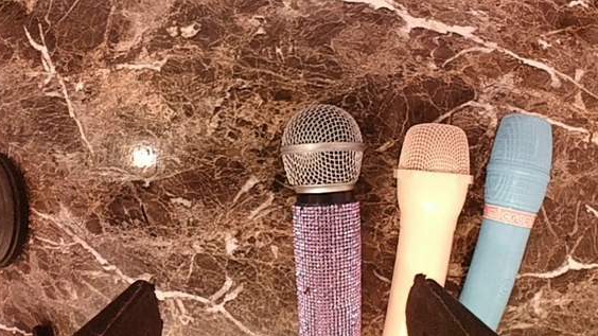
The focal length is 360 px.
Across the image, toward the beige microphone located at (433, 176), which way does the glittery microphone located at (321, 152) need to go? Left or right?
Right.

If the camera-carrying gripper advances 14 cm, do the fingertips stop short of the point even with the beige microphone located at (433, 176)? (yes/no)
No.

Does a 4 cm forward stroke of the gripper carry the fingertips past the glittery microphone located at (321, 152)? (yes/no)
No.

